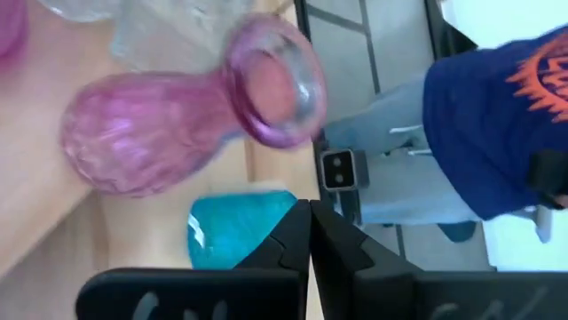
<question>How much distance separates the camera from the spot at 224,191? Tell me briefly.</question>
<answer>The depth is 266 mm.</answer>
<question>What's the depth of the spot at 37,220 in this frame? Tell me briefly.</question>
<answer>About 148 mm.</answer>
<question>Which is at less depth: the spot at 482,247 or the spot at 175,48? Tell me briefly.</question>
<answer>Should be the spot at 175,48.</answer>
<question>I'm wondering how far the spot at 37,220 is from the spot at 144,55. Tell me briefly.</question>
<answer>Somewhere around 117 mm.</answer>
